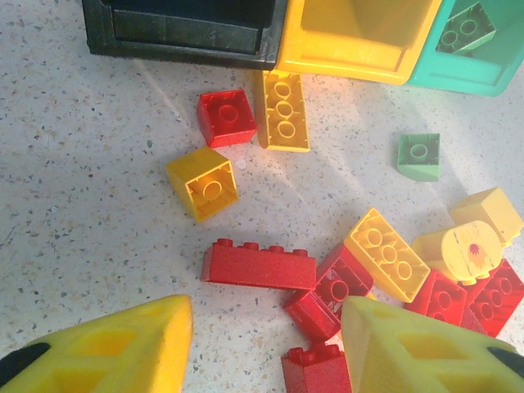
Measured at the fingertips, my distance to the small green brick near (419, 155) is 0.23 metres.
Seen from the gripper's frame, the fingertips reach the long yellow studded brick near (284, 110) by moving 0.01 metres to the right, 0.02 metres up and 0.17 metres forward.
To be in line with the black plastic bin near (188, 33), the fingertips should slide 0.05 metres to the left.
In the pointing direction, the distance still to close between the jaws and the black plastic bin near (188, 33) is 0.16 metres.
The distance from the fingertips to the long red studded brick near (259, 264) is 0.09 metres.
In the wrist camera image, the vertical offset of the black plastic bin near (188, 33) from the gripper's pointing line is 0.07 metres up.
